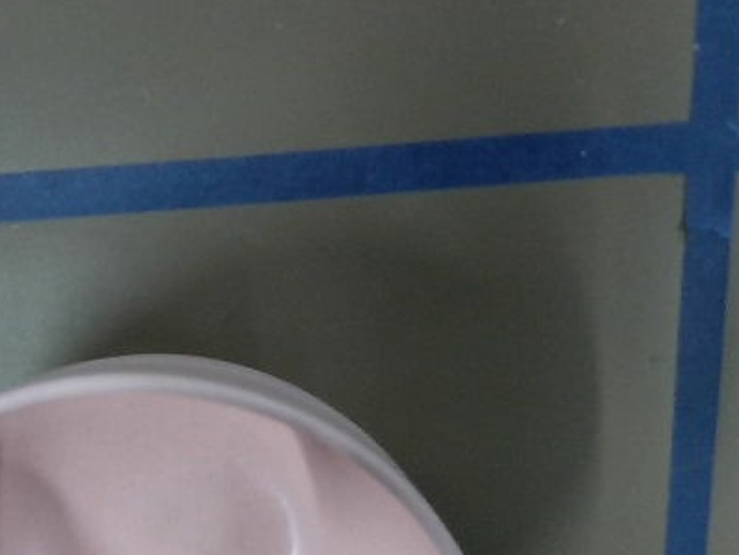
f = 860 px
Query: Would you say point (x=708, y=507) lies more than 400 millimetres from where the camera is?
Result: no
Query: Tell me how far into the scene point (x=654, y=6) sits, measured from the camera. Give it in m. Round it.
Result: I'd estimate 0.18 metres.
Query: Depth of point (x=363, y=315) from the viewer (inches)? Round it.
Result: Point (x=363, y=315) sits about 8 inches away.
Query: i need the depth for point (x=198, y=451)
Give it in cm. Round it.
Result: Roughly 19 centimetres from the viewpoint.
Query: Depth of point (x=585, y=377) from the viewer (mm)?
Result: I'd say 201 millimetres.
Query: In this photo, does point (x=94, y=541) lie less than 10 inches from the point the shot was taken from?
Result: yes
